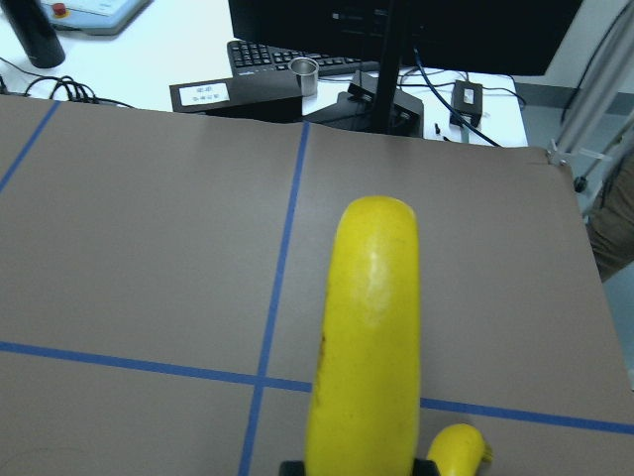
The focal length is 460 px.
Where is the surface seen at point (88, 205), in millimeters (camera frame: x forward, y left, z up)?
(606, 303, 41)

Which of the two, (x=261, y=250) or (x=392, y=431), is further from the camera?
(x=261, y=250)

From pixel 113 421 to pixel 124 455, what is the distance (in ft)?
0.12

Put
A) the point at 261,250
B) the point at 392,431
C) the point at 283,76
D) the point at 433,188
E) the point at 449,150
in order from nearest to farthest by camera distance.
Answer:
the point at 392,431 → the point at 261,250 → the point at 433,188 → the point at 449,150 → the point at 283,76

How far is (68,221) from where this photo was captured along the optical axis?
0.59 meters

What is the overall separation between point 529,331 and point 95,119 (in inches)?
26.55

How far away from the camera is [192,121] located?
0.70m

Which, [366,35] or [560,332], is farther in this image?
[366,35]

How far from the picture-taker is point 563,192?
0.65 m

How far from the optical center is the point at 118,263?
55.7cm

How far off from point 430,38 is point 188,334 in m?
0.53

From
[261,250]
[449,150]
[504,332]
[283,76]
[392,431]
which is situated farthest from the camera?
[283,76]

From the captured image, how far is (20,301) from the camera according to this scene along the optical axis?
524 millimetres

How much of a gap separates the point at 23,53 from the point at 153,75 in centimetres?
29.0

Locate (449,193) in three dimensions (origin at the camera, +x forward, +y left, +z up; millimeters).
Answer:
(639, -185, 59)

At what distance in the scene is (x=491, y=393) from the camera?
0.48 meters

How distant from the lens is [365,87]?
0.85m

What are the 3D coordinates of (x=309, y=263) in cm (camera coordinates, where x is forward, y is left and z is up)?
(56.7, 1.0, -3.3)

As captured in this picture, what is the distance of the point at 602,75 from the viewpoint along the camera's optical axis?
55.6 cm

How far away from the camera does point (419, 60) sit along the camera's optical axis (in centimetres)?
69.9

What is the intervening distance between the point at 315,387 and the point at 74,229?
530mm

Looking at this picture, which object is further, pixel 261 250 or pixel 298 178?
pixel 298 178

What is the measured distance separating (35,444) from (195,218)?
298 mm
